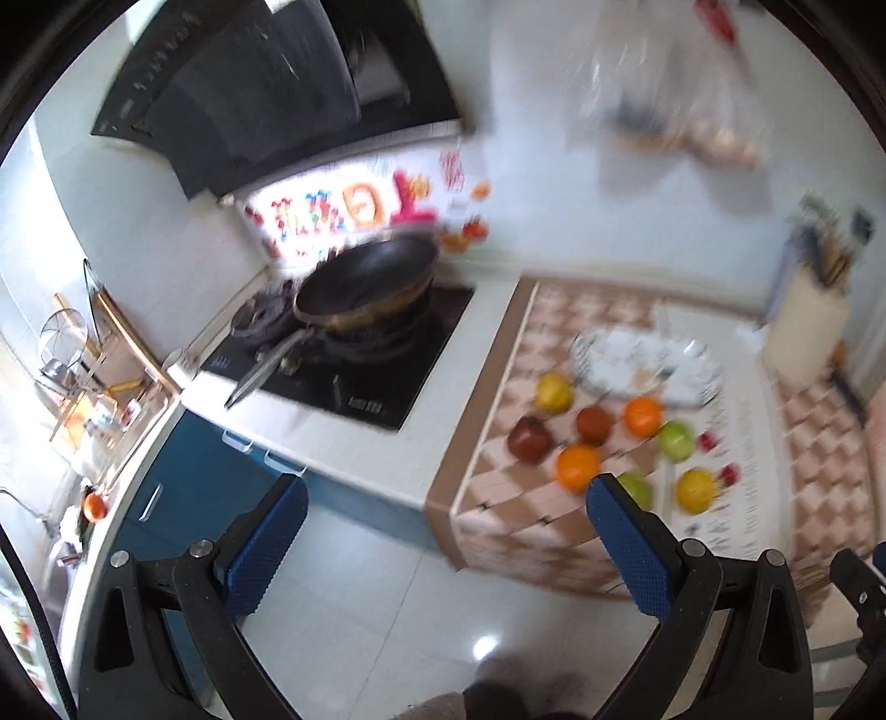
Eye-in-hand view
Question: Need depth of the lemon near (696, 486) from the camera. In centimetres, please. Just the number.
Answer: 32.1

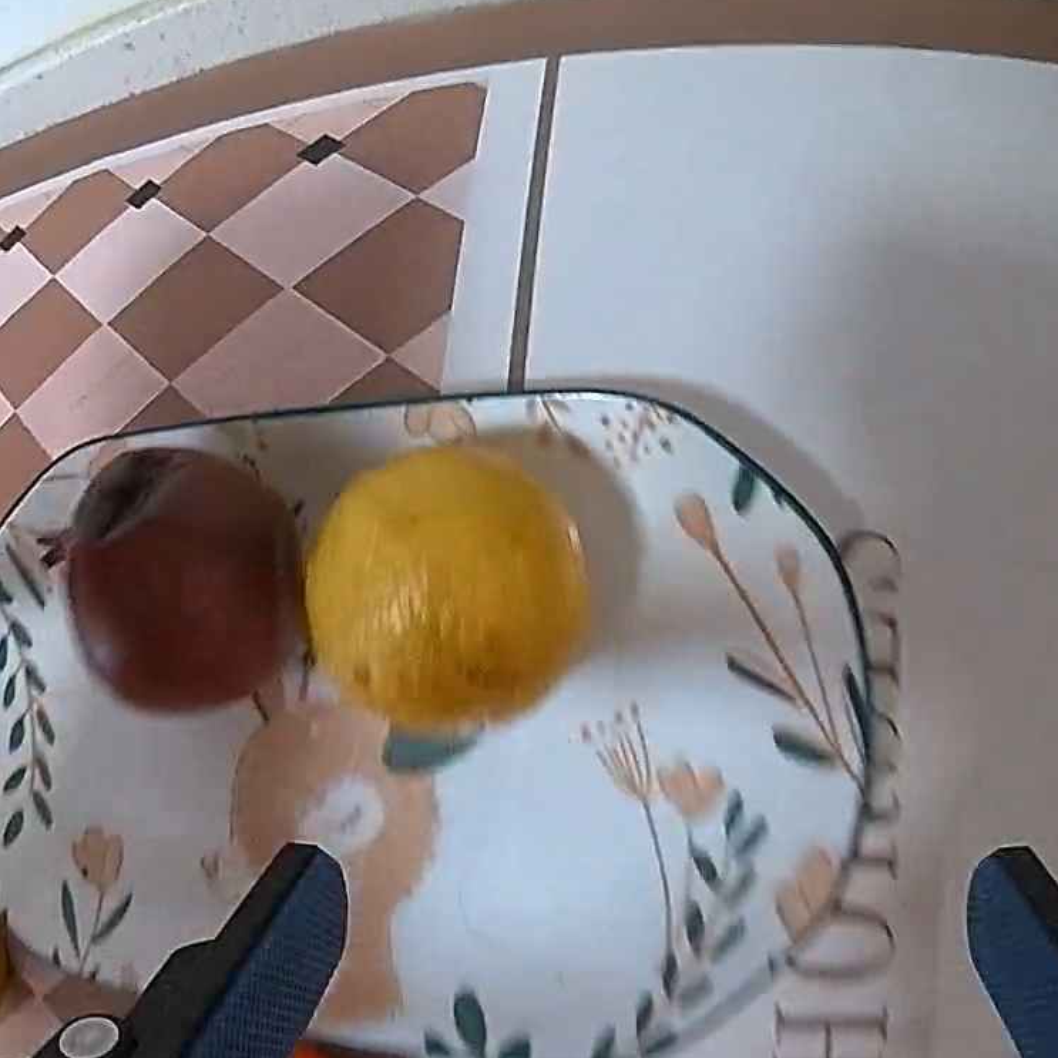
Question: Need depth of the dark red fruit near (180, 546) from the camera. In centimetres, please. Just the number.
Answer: 17.7

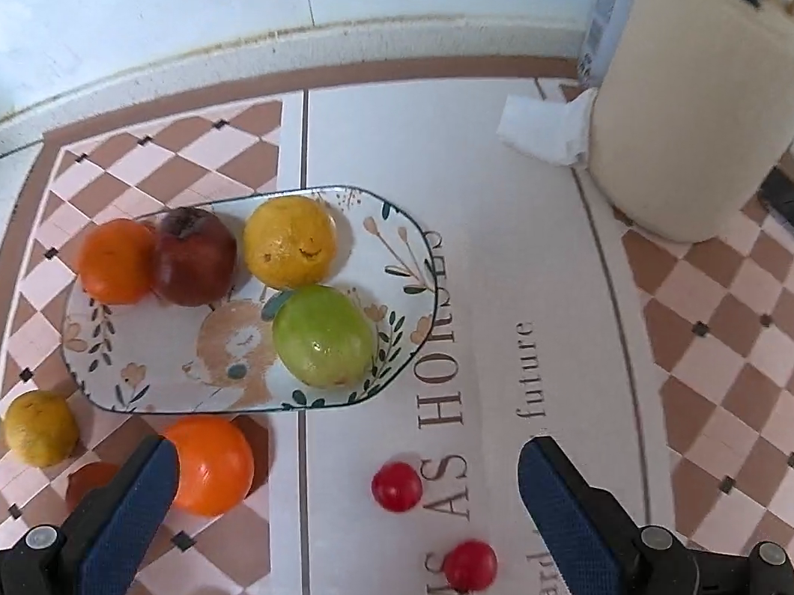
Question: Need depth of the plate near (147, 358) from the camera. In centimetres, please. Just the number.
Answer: 31.3

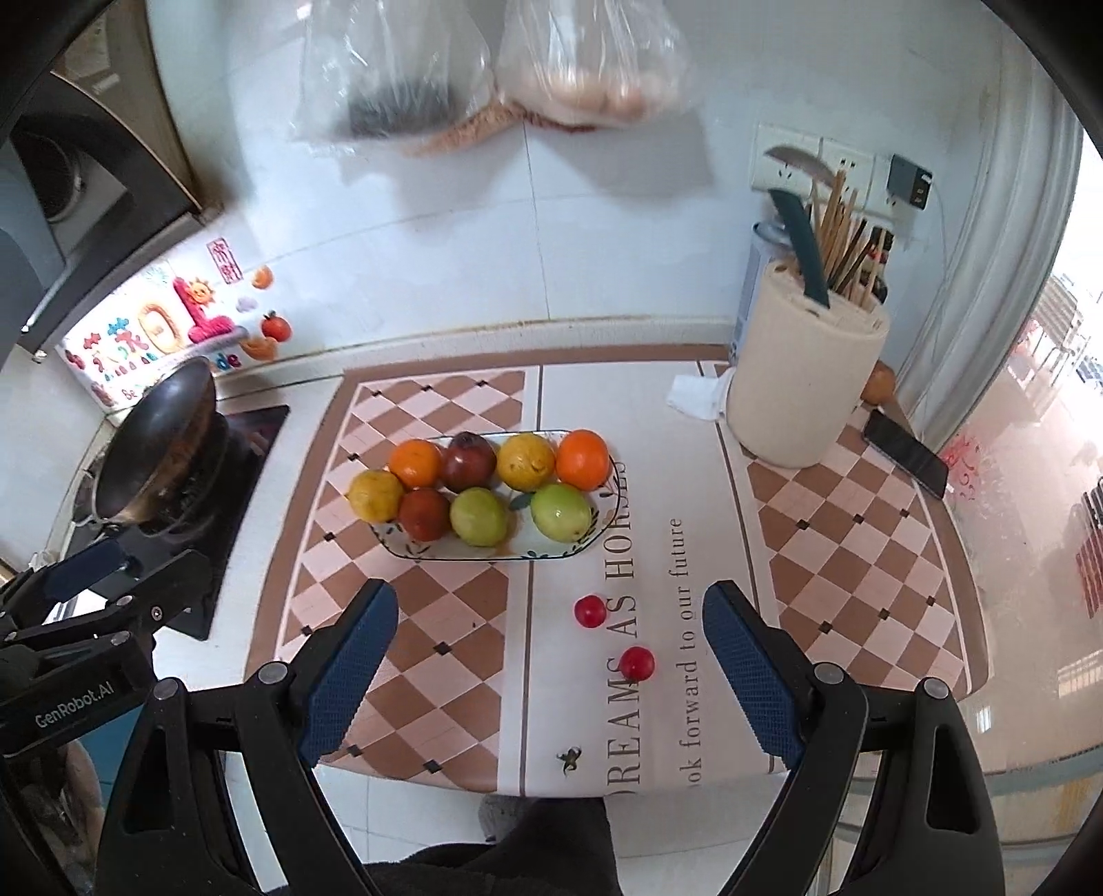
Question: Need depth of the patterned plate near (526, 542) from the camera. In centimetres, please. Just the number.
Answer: 42.7

